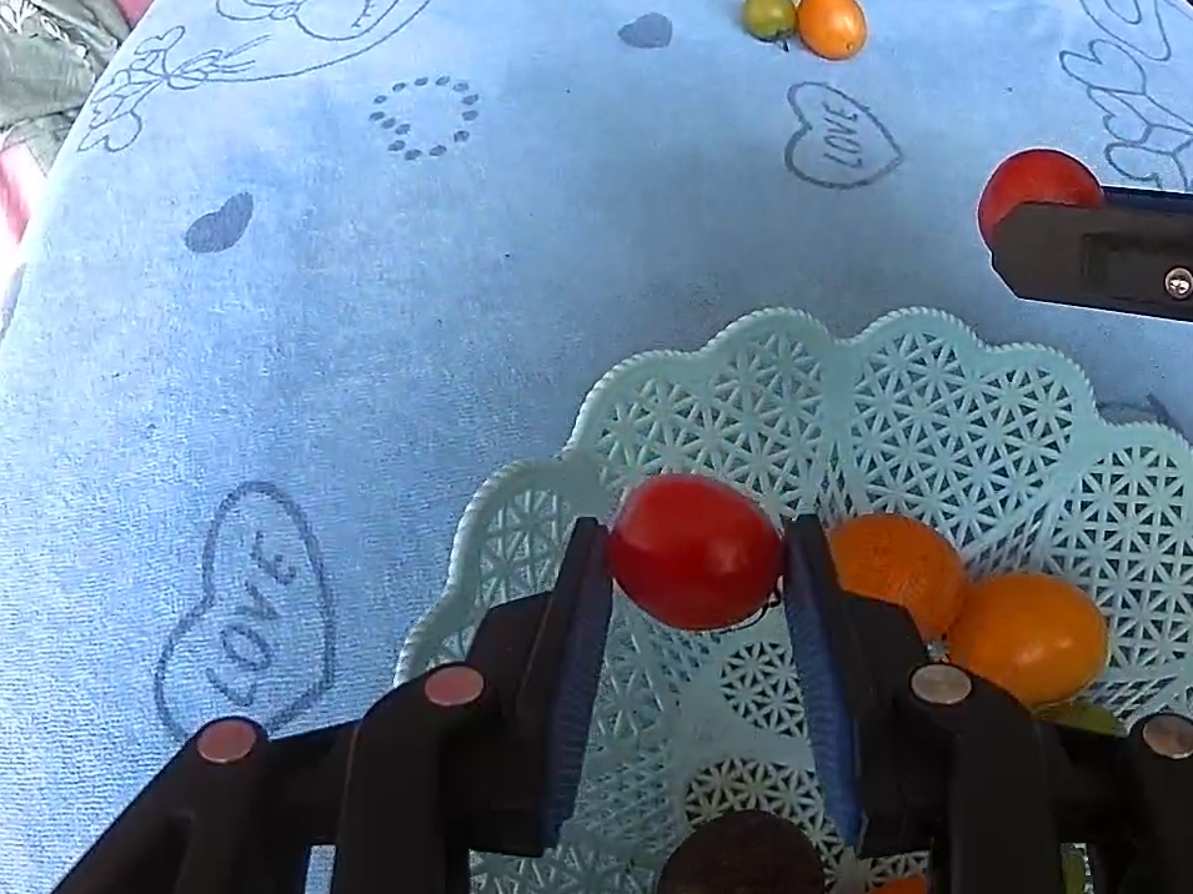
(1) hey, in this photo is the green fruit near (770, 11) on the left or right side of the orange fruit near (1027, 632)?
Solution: left
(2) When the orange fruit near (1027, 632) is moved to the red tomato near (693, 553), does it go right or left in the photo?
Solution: left
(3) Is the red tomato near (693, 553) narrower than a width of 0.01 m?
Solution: no
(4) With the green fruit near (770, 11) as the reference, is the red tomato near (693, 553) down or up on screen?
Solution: down
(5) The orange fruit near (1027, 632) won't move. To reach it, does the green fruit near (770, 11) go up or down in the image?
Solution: down
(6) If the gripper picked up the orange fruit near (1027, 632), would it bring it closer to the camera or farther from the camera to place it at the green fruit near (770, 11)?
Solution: farther
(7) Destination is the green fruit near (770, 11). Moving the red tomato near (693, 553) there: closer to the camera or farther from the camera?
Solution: farther
